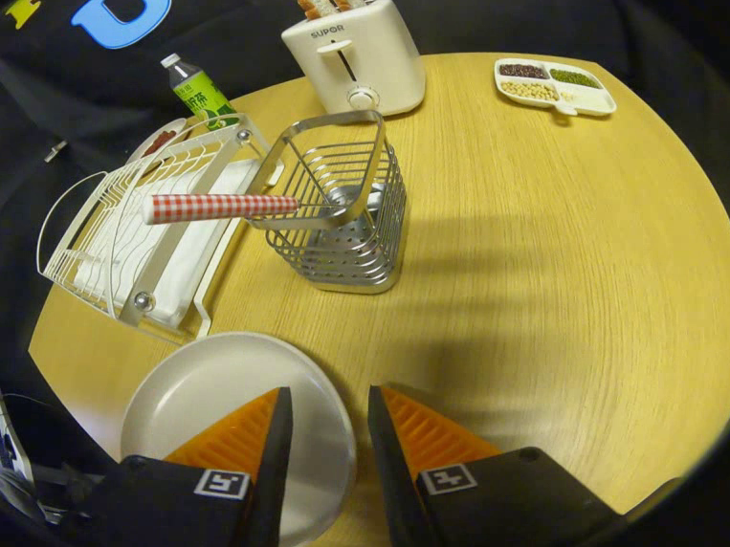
1. How much distance separates the camera from point (434, 95)? Use a full sentence.
From where the picture was taken, point (434, 95) is about 34.6 cm away.
2. Tell me the distance between the camera and the spoon near (221, 207). Use a full sentence.
The camera sees the spoon near (221, 207) at a depth of 12.5 cm.
3. Which is closer to the camera if you compare the toaster near (355, 57) and the worktop near (569, 277)? Use a full sentence.
Weighing the toaster near (355, 57) against the worktop near (569, 277) for camera distance, the nearer is the worktop.
4. how far is the plate near (207, 392) from the spoon near (221, 207) in real life
Use a full sentence.
Going straight from the spoon near (221, 207) to the plate near (207, 392) covers 17.7 cm.
5. Can you tell me which is farther away, the bottle near (200, 91) or point (154, 389)? Use a full sentence.
Out of the bottle near (200, 91) and point (154, 389), the one further from the camera is the bottle near (200, 91).
